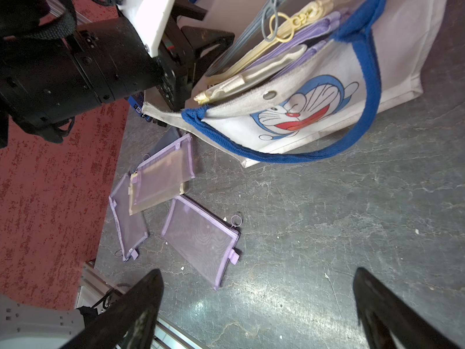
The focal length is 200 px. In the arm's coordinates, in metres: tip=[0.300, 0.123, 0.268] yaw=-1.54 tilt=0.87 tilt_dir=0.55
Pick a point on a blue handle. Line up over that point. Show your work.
Blue handle: pixel (353, 33)
Where the gripper would land: (336, 245)
Error right in the image ≈ 0.057 m
Error up in the image ≈ 0.146 m
Image right, in the arm's axes = (cos(yaw), sin(yaw)) = (cos(-1.54), sin(-1.54)) = (0.031, -1.000)
Image up, in the arm's axes = (-sin(yaw), cos(yaw)) = (1.000, 0.031)
Move = error right · image right + error up · image up = 0.057 · (0.031, -1.000) + 0.146 · (1.000, 0.031) = (0.148, -0.052) m
New position = tip + move = (0.300, 0.123) + (0.148, -0.052) = (0.448, 0.071) m
Length of the move = √(0.148² + (-0.052)²) = 0.157 m
Lined up already (within 0.02 m)? 0.157 ≥ 0.02, so no
